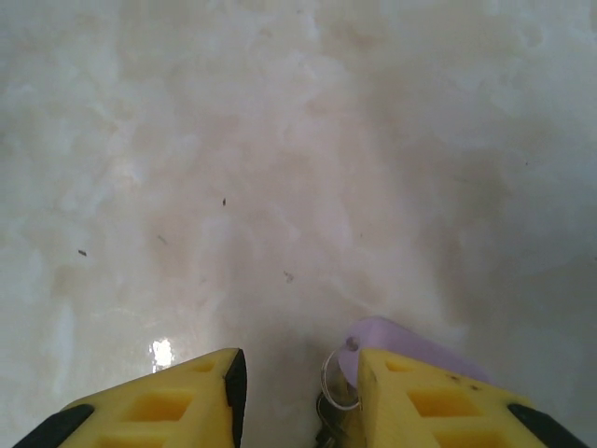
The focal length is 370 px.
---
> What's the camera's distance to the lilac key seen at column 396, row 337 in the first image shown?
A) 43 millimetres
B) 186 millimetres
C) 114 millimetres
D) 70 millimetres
C) 114 millimetres
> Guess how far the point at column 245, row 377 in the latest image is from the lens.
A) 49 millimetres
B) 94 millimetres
B) 94 millimetres
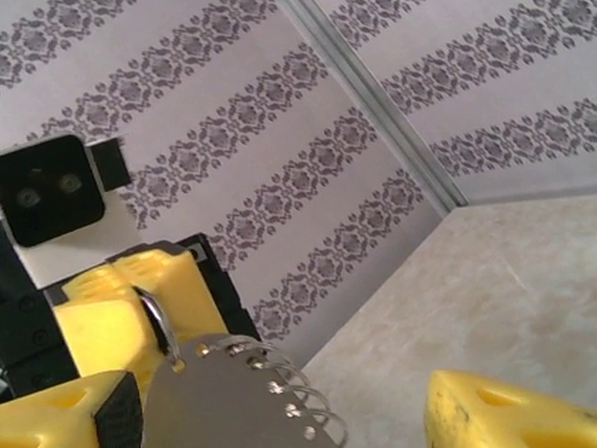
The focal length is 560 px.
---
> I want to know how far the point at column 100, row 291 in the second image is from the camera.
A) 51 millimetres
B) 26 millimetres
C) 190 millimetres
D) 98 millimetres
C) 190 millimetres
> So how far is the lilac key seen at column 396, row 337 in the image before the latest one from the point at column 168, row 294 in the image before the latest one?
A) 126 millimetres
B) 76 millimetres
B) 76 millimetres
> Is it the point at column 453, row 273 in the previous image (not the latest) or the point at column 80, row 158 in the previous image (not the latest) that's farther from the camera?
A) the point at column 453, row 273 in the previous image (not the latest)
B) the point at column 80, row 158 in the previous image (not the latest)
B) the point at column 80, row 158 in the previous image (not the latest)
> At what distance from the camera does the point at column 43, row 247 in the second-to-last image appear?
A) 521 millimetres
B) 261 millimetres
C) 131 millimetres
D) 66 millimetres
C) 131 millimetres
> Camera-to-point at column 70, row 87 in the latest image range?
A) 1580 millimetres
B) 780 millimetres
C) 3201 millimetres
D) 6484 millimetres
B) 780 millimetres
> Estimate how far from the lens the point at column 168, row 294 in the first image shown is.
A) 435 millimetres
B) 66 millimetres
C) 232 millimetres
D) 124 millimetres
D) 124 millimetres
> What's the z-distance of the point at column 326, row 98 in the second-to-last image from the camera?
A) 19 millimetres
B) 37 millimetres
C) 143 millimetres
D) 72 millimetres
C) 143 millimetres
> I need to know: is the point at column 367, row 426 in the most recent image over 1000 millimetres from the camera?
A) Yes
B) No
B) No
